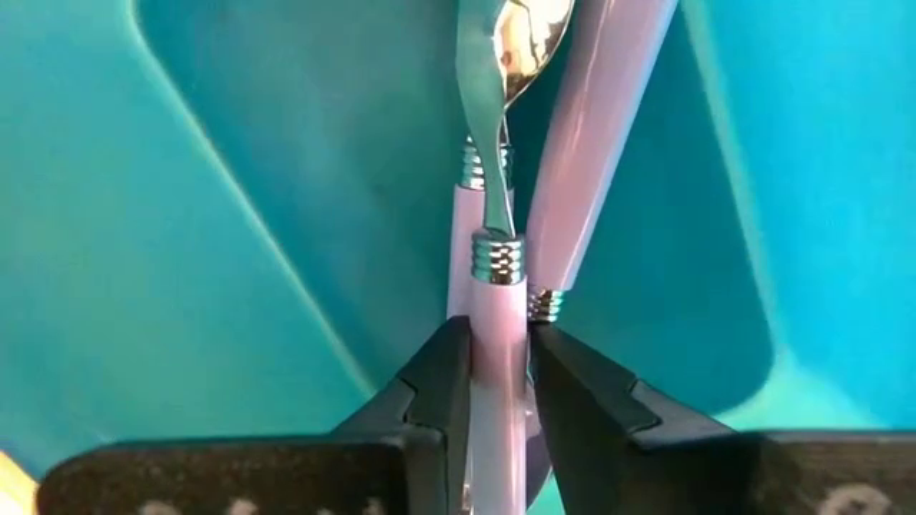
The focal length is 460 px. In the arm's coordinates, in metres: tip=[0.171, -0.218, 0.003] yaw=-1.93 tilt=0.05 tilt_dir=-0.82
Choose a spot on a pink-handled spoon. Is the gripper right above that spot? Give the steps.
Pink-handled spoon: pixel (493, 309)
Spot straight below the gripper: (511, 335)
Gap right in the picture ≈ -0.006 m
Gap up in the picture ≈ 0.012 m
Picture right, in the arm's axes = (cos(yaw), sin(yaw)) = (cos(-1.93), sin(-1.93)) = (-0.352, -0.936)
Picture up, in the arm's axes = (-sin(yaw), cos(yaw)) = (0.936, -0.352)
Move = gap right × picture right + gap up × picture up = -0.006 × (-0.352, -0.936) + 0.012 × (0.936, -0.352) = (0.013, 0.001) m
New position = tip + move = (0.171, -0.218) + (0.013, 0.001) = (0.184, -0.217) m
Length of the move = √(0.013² + 0.001²) = 0.013 m
Lined up (within 0.02 m)? 0.013 < 0.02, so yes
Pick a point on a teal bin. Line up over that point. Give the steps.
Teal bin: pixel (215, 215)
Spot straight below the gripper: (511, 335)
Gap right in the picture ≈ -0.072 m
Gap up in the picture ≈ 0.026 m
Picture right, in the arm's axes = (cos(yaw), sin(yaw)) = (cos(-1.93), sin(-1.93)) = (-0.352, -0.936)
Picture up, in the arm's axes = (-sin(yaw), cos(yaw)) = (0.936, -0.352)
Move = gap right × picture right + gap up × picture up = -0.072 × (-0.352, -0.936) + 0.026 × (0.936, -0.352) = (0.050, 0.058) m
New position = tip + move = (0.171, -0.218) + (0.050, 0.058) = (0.221, -0.160) m
Length of the move = √(0.050² + 0.058²) = 0.077 m
Lined up to begin with (within 0.02 m)? 0.077 ≥ 0.02, so no
